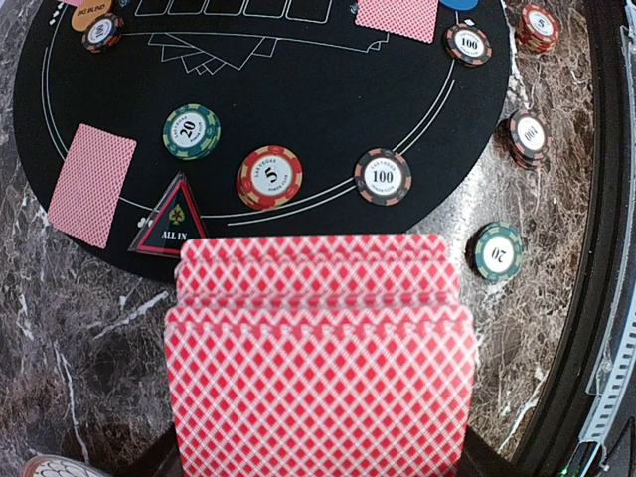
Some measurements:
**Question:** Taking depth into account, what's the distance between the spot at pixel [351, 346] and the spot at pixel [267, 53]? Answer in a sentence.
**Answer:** The distance is about 23.9cm.

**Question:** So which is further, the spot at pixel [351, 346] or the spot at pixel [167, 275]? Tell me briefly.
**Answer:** the spot at pixel [167, 275]

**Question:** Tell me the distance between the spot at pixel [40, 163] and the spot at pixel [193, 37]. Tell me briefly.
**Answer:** Close to 17.7cm.

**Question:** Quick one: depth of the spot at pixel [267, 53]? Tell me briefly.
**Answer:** 23.2cm from the camera.

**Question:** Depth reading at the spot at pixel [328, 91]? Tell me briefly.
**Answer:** 23.1cm.

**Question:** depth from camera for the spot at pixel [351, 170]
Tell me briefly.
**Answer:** Somewhere near 23.0cm.

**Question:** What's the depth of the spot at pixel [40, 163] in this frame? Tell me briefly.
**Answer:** 23.6cm, roughly.

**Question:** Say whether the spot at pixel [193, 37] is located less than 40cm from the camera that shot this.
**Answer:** yes

